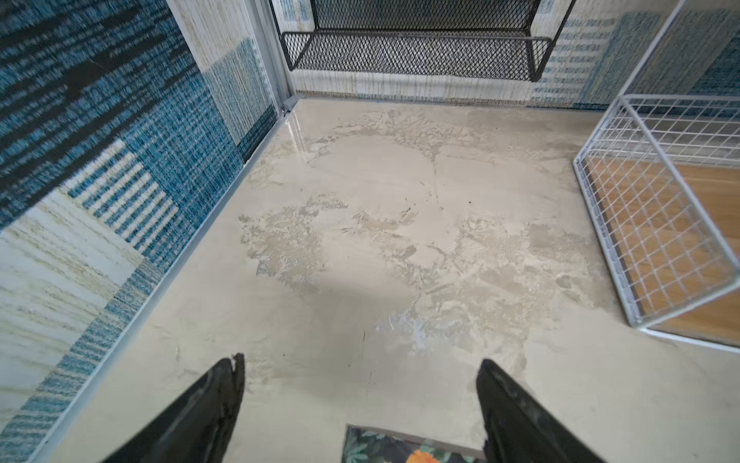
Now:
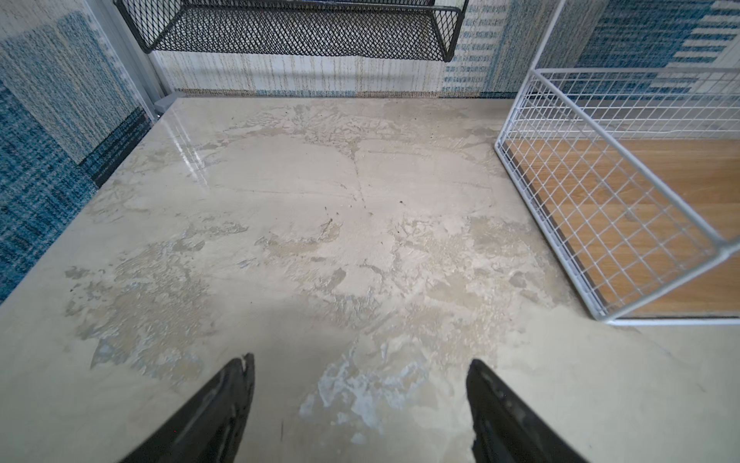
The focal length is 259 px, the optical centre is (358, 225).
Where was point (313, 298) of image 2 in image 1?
[390, 262]
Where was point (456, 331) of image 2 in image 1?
[498, 307]
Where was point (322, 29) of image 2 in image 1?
[423, 46]
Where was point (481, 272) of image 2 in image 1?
[530, 270]
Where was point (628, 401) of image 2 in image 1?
[641, 392]
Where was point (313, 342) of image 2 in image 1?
[388, 290]
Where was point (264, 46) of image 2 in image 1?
[372, 64]
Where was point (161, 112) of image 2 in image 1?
[287, 110]
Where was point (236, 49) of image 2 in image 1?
[352, 67]
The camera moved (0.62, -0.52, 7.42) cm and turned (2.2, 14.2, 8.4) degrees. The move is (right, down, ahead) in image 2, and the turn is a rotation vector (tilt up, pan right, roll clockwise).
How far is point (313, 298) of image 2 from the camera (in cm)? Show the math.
In image 1: (390, 262)
Lens distortion: small
Corrected for the turn = (390, 262) rotated by (-2.2, -14.2, -8.4) degrees = (332, 272)
Disparity in y = 272 - 298 = -26 px
Pixels from centre = 272 - 225 = 47 px
Depth = (focal length · move down - pixels from centre · move ahead) / disparity = (259 · (-0.52) - 47 · 7.42) / (-26) = (-134.68 - 348.74) / (-26) = -483.42 / (-26) = 18.6 cm
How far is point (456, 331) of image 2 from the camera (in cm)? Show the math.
In image 1: (498, 307)
Lens distortion: small
Corrected for the turn = (498, 307) rotated by (-2.2, -14.2, -8.4) degrees = (435, 294)
Disparity in y = 294 - 331 = -37 px
Pixels from centre = 294 - 225 = 69 px
Depth = (focal length · move down - pixels from centre · move ahead) / disparity = (259 · (-0.52) - 69 · 7.42) / (-37) = (-134.68 - 511.98) / (-37) = -646.66 / (-37) = 17.5 cm
